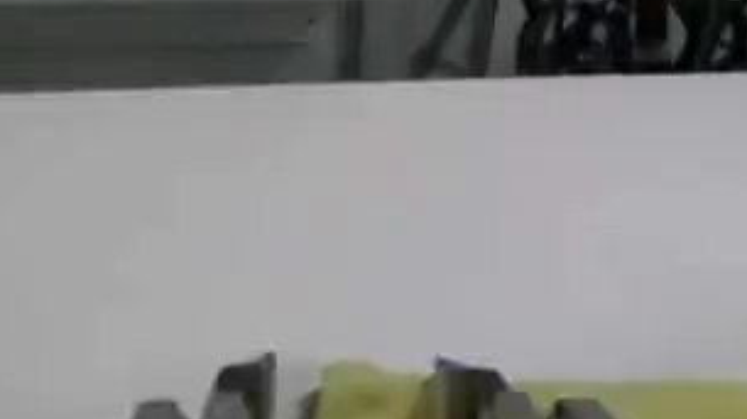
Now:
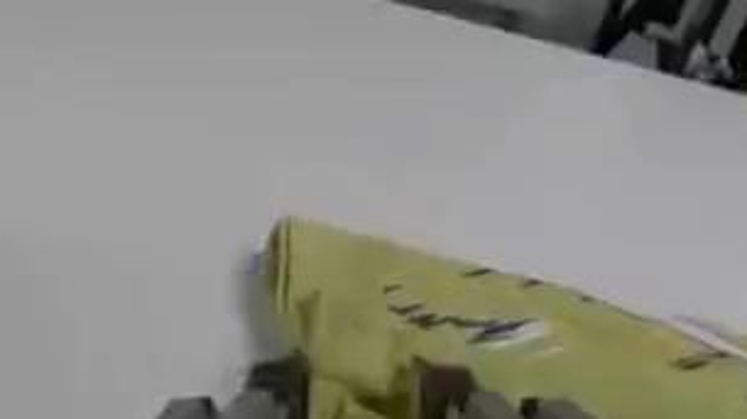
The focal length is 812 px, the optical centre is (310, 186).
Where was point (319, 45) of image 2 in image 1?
[207, 214]
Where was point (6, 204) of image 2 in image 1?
out of view
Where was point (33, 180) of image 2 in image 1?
out of view
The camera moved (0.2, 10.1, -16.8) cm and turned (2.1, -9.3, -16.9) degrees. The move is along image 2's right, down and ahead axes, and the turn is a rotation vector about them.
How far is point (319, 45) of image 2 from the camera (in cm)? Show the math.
In image 1: (207, 214)
Lens distortion: small
With the camera's turn undone = (207, 214) rotated by (-2.1, 9.3, 16.9) degrees = (329, 231)
Parallax in y = 231 − 45 = 186 px
Pixels from centre = 231 − 186 = 45 px
Depth = (focal length × move down − pixels from centre × move ahead) / parallax = (812 × 10.1 − 45 × (-16.8)) / 186 = (8201.2 − (-756)) / 186 = 8957.2 / 186 = 48.2 cm
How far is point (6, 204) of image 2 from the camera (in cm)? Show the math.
In image 1: out of view, so can't triangulate
Depth ≈ 28.0 cm
